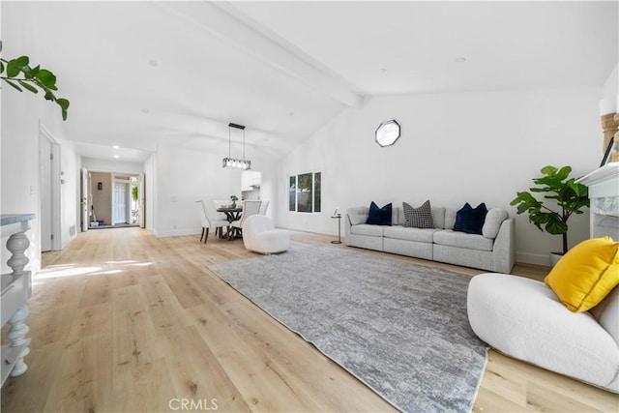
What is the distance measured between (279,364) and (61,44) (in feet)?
16.1

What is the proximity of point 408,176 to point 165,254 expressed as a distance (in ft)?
15.9

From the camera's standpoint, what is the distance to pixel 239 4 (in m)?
2.64

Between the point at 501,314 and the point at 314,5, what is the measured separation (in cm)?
324

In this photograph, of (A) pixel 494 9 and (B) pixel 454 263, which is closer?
(A) pixel 494 9

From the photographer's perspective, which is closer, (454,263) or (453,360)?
(453,360)

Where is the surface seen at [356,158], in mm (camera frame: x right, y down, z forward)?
(1158, -1194, 5676)

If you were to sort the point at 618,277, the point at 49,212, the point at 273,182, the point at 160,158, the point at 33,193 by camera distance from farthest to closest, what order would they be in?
1. the point at 273,182
2. the point at 160,158
3. the point at 49,212
4. the point at 33,193
5. the point at 618,277

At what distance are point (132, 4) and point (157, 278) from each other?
128 inches

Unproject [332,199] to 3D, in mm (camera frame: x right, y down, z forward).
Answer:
(617, -184, 6238)

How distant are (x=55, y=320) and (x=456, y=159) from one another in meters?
5.52

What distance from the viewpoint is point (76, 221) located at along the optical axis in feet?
21.2

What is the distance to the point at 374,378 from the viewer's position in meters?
1.21

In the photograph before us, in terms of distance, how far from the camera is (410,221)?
4.22 m

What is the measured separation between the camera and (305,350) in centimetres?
146

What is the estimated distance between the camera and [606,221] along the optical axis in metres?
2.02

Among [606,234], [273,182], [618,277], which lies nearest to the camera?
[618,277]

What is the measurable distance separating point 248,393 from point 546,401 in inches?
56.0

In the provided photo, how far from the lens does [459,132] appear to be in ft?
13.7

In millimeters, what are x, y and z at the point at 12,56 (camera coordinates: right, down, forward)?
(-3060, -1542, 2365)

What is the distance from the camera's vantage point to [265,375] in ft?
4.05

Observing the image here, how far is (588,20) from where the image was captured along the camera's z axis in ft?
7.04
